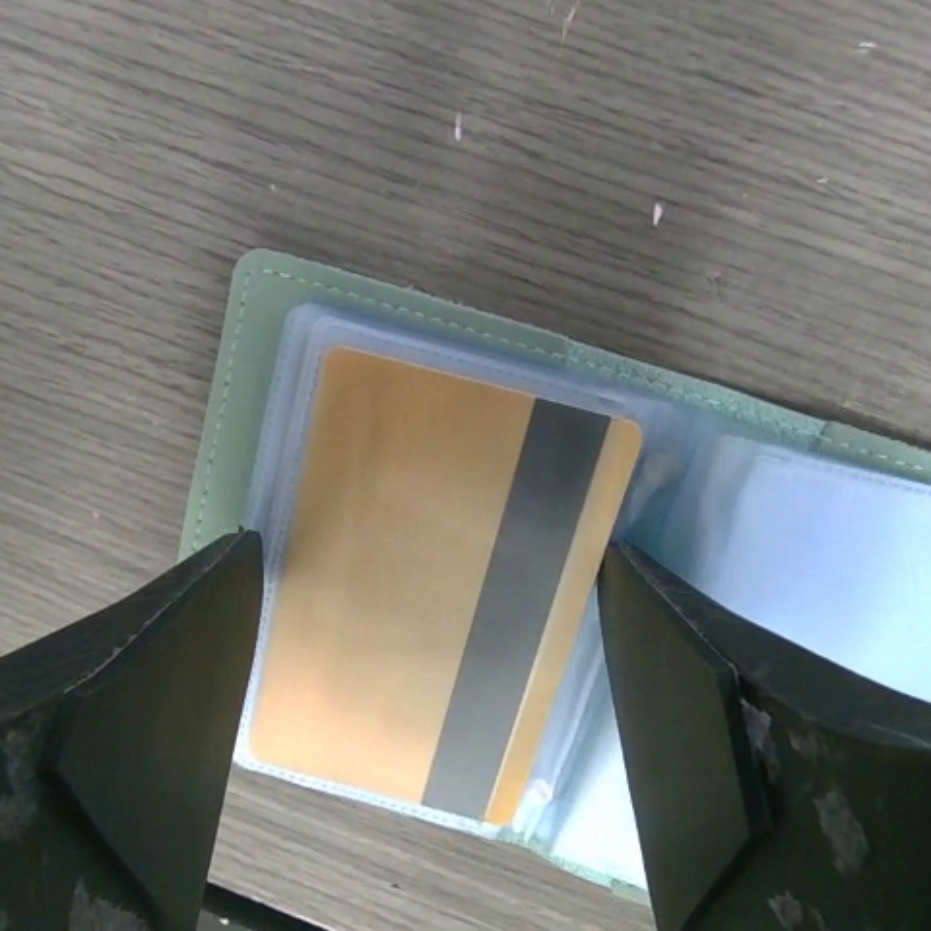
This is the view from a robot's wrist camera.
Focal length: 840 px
<question>Which half of the frame is the better place to drop a tool that must not touch the part of the sage-green card holder at (x=255, y=371), right or left?</question>
<answer>right</answer>
<question>To slide the sage-green card holder at (x=255, y=371) away from the centre of the photo, which side of it should I push, right or left?</question>
<answer>right</answer>
